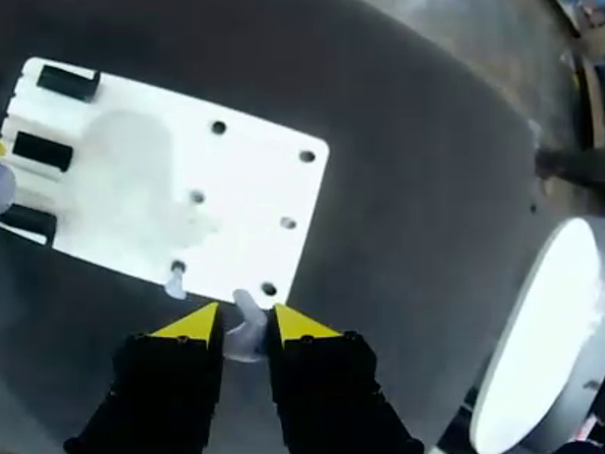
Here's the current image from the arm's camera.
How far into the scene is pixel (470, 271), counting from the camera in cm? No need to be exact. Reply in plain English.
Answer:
36 cm or so.
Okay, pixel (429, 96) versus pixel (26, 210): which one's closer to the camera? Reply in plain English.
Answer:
That's pixel (26, 210).
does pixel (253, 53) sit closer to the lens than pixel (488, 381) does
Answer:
Yes.
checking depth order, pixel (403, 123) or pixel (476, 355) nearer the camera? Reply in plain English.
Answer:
Pixel (403, 123) is closer.
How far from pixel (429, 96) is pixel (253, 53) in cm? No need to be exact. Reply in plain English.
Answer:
Close to 20 cm.
